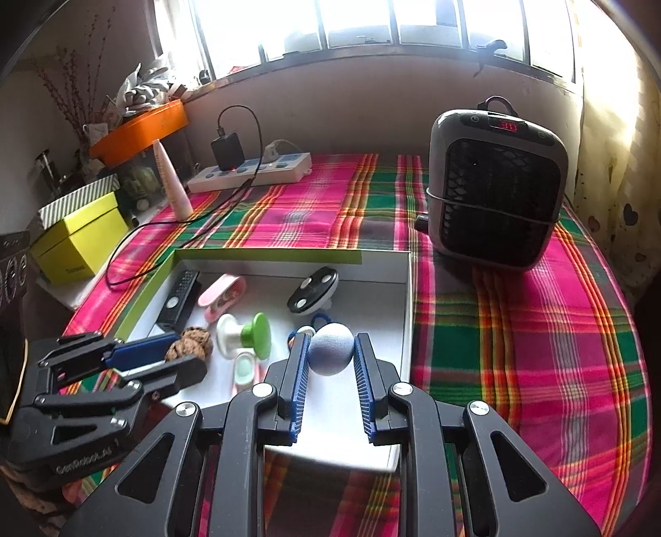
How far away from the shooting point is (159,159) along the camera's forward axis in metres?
0.296

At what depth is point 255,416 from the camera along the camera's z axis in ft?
0.219

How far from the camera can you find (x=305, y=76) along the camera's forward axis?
39.2 centimetres

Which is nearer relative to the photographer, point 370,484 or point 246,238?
point 370,484

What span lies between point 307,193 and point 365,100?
25.4 centimetres

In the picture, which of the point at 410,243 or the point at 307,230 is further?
the point at 307,230

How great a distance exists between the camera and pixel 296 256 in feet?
0.682

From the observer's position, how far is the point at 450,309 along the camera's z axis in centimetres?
18.2

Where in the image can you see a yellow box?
(78, 240)

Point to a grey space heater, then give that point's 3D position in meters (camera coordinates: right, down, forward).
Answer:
(495, 186), at (0.120, -0.065, 0.146)

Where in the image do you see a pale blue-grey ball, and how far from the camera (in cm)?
[330,355], 10.6 cm

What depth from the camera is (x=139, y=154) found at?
38.9cm

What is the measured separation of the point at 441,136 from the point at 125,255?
47.4 cm

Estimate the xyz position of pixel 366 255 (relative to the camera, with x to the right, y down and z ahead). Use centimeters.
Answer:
(2.9, -1.6, 19.2)

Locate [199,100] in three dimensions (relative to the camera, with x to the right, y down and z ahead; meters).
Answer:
(-0.315, -0.432, 0.450)

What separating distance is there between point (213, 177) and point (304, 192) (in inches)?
8.24

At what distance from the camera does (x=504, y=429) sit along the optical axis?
52 millimetres

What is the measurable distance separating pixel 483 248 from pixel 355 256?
0.358 ft

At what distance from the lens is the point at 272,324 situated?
0.197m

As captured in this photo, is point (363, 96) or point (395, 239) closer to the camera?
point (395, 239)
